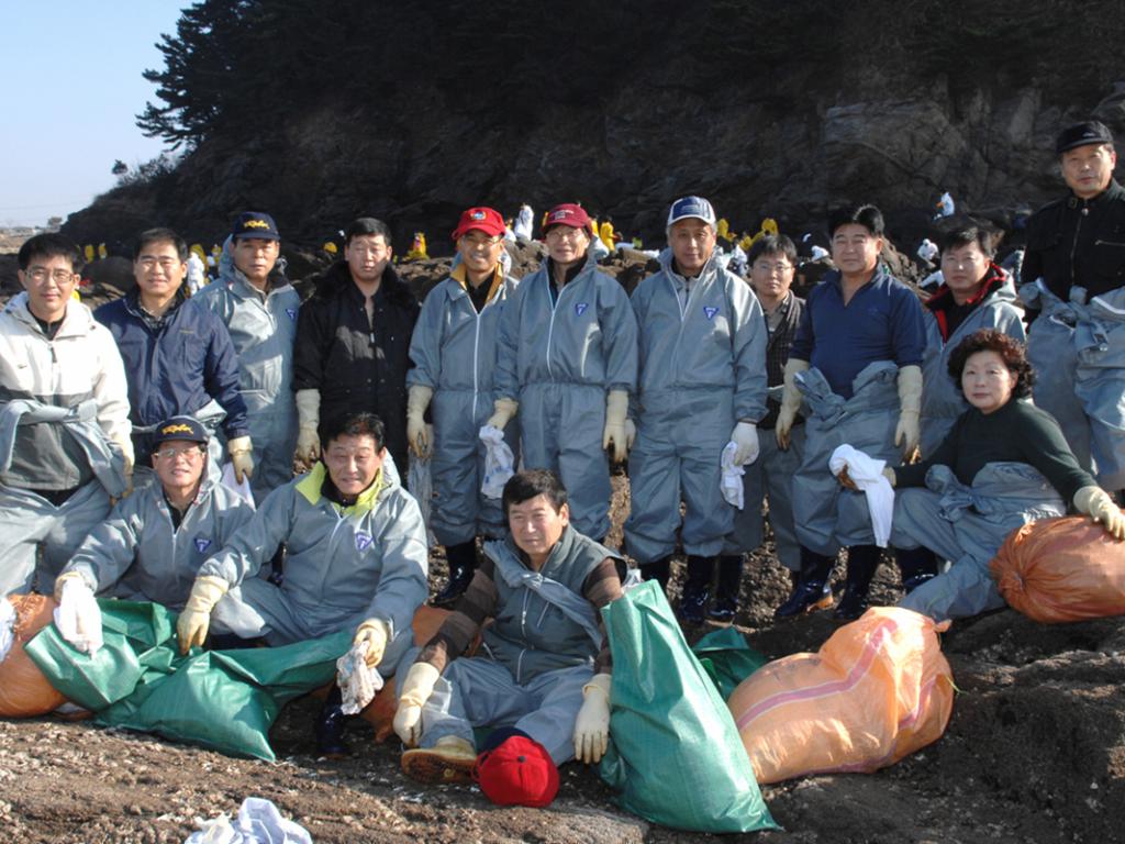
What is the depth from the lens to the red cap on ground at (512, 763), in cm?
304.5
